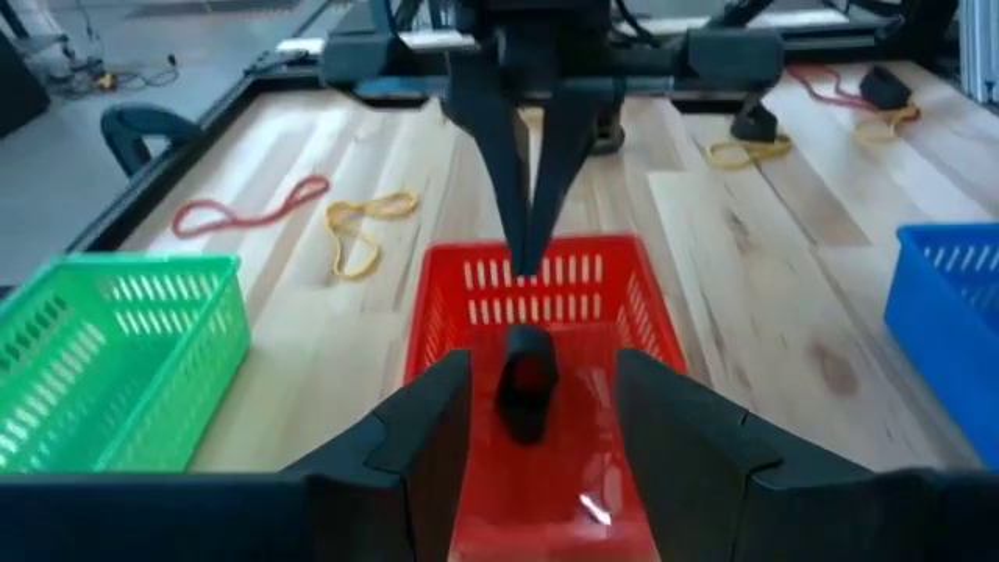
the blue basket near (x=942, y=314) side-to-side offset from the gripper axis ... 191 millimetres right.
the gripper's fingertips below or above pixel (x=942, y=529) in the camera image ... Above.
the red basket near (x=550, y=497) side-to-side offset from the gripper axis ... 10 millimetres right.
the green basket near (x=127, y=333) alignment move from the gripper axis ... 236 millimetres left / 74 millimetres down.
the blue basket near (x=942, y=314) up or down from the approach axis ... Down.
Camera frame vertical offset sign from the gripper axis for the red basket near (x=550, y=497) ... Down.
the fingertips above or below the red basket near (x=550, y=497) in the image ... Above.
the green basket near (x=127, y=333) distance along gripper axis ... 176 millimetres.
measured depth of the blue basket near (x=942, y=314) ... 229 millimetres.
